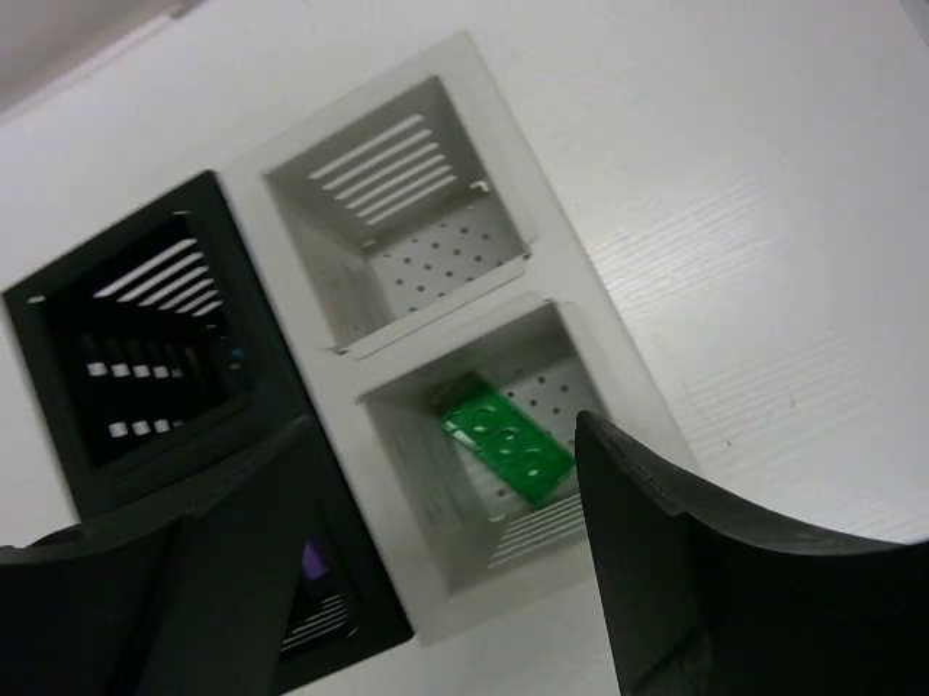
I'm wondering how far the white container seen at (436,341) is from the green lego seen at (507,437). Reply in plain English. roughly 10.5 centimeters
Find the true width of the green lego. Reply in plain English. roughly 3.2 centimeters
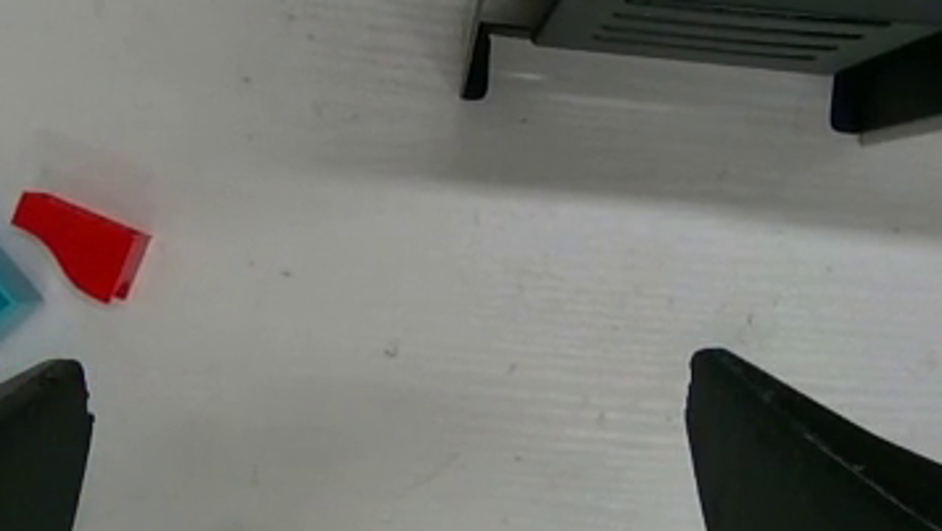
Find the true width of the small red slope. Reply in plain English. roughly 1.7 centimeters
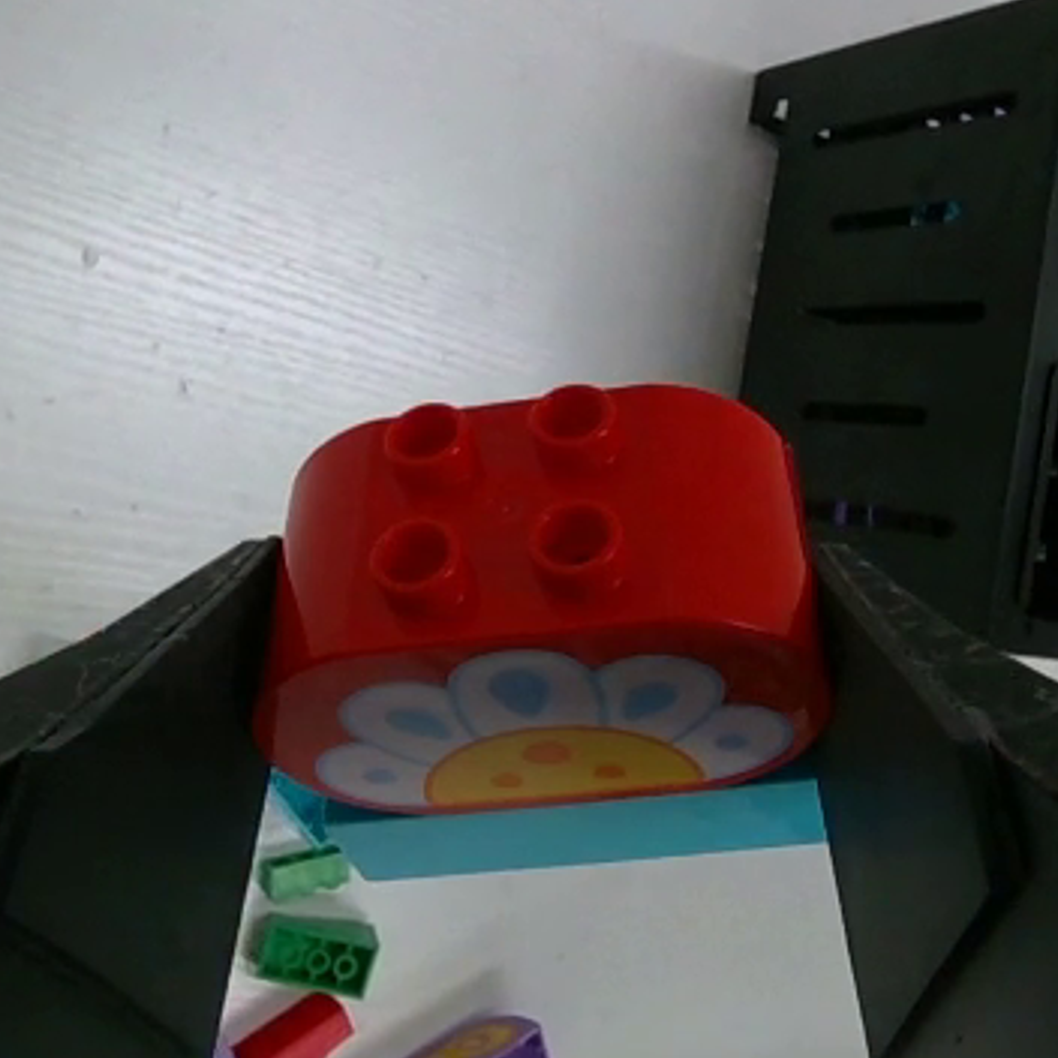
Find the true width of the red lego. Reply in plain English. roughly 5.6 centimeters
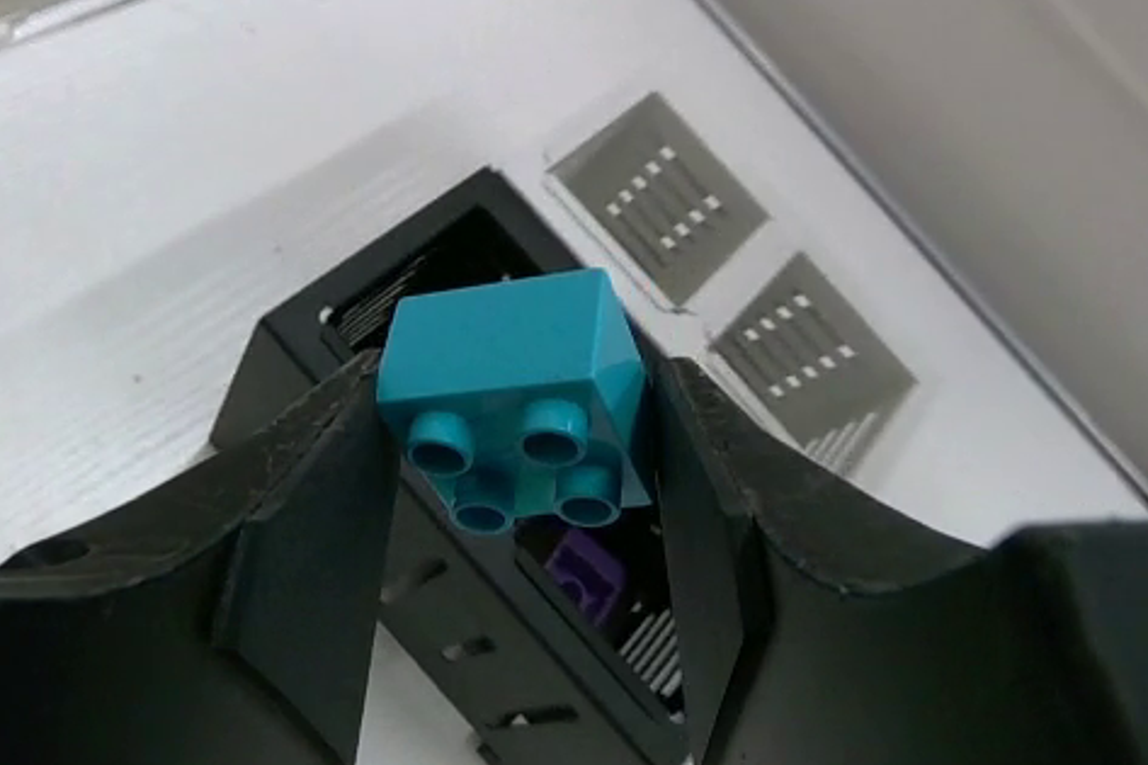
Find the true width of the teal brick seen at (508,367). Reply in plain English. roughly 3.5 centimeters
